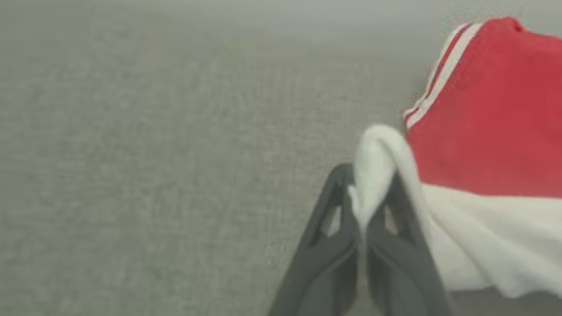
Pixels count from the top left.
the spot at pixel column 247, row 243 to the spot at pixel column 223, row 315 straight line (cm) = 2.9
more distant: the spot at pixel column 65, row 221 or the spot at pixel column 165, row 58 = spot at pixel column 165, row 58
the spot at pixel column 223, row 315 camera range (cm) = 16.5
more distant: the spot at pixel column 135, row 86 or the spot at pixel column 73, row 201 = spot at pixel column 135, row 86
